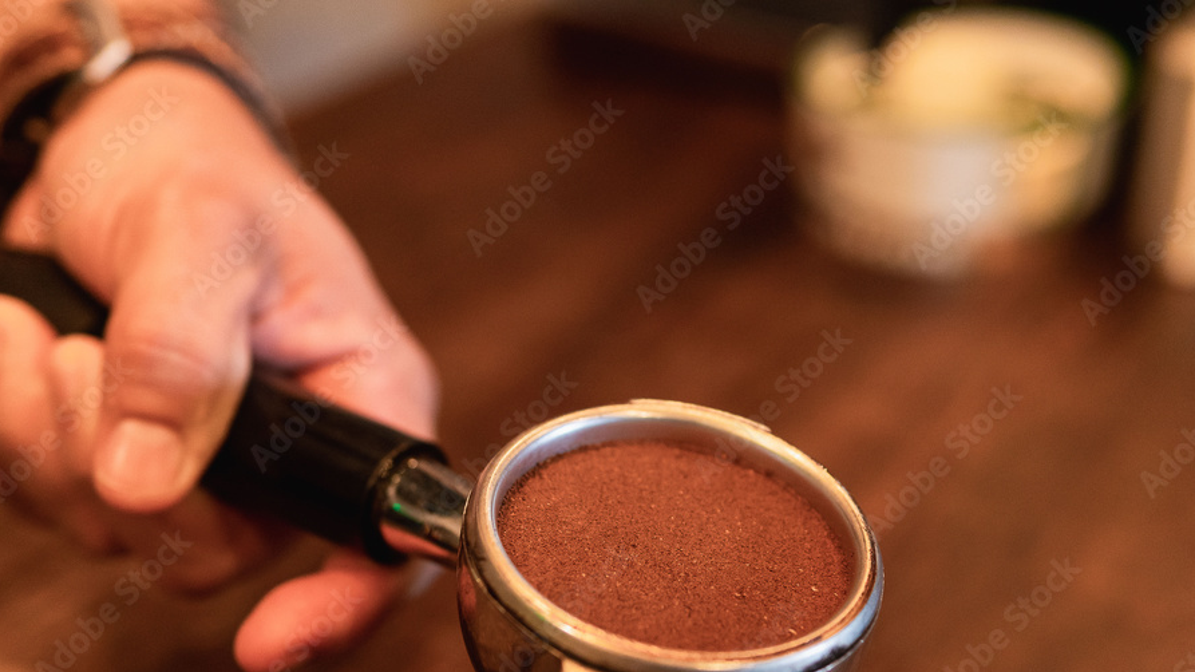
Measure how far the ground coffee @ column 673, row 548 and the metal rim @ column 645, row 653 are from each other. [inches] Number only. Answer: 1.3
Let me know the depth of the ground coffee. [inches] Number only. Answer: 10.1
Could you estimate how far the metal rim @ column 645, row 653 is from the camera, in inches? Number only. Answer: 9.0
Roughly how long would you say the ground coffee is, in inches? Number only. Answer: 2.3
